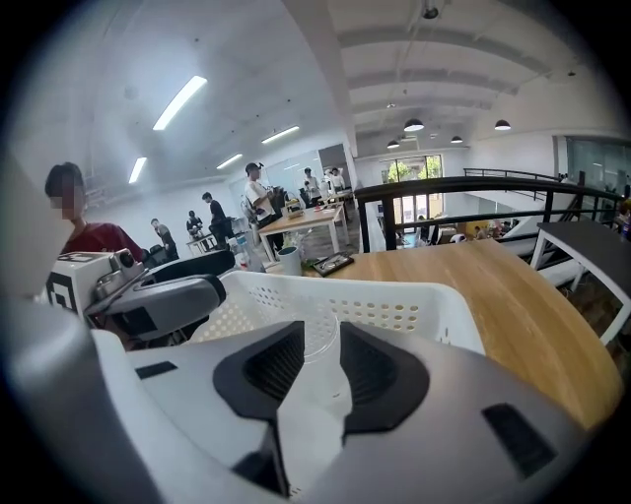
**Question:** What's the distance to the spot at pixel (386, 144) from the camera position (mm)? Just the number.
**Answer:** 5059

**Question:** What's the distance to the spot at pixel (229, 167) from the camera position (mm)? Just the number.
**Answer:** 5149

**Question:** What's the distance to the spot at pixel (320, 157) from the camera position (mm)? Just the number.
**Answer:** 4600

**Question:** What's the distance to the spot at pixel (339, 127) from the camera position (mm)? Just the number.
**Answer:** 3947

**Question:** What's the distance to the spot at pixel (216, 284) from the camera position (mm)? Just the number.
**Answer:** 83

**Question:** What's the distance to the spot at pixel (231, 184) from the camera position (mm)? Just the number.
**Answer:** 5559

